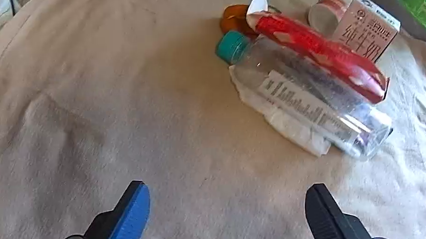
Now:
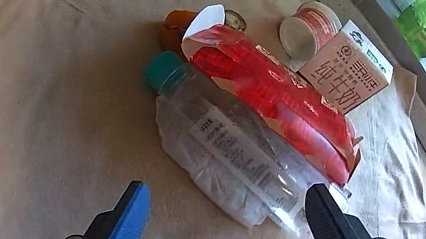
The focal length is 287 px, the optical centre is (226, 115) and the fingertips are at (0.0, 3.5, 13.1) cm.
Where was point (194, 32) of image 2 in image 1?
[253, 12]
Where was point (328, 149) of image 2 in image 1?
[366, 77]
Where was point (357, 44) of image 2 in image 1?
[368, 7]
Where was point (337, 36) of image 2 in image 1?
[352, 4]
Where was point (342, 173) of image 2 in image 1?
[379, 93]
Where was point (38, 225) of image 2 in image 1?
[148, 164]
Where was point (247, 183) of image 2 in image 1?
[309, 122]
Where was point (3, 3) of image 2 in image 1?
[89, 9]
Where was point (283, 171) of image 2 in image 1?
[335, 111]
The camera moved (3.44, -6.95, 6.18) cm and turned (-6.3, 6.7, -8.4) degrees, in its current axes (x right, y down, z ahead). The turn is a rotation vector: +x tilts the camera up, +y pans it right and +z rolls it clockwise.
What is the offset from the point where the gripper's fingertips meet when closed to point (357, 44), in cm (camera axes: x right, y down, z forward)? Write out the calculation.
Same point in image 1: (368, 7)
Lens distortion: too large to triangulate
Depth ≈ 21.6 cm
Right of the camera ≈ 11.0 cm
Down from the camera ≈ -5.9 cm
From the fingertips = (right, down, depth) - fingertips = (11.0, -5.9, 21.6) - (0.0, 3.5, 13.1) = (11.0, -9.4, 8.5) cm
Between the fingers? no
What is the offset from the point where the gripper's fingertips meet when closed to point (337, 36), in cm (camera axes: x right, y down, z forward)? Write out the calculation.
Same point in image 1: (352, 4)
Lens distortion: too large to triangulate
Depth ≈ 22.1 cm
Right of the camera ≈ 9.3 cm
Down from the camera ≈ -6.6 cm
From the fingertips = (right, down, depth) - fingertips = (9.3, -6.6, 22.1) - (0.0, 3.5, 13.1) = (9.3, -10.1, 9.0) cm
Between the fingers? no
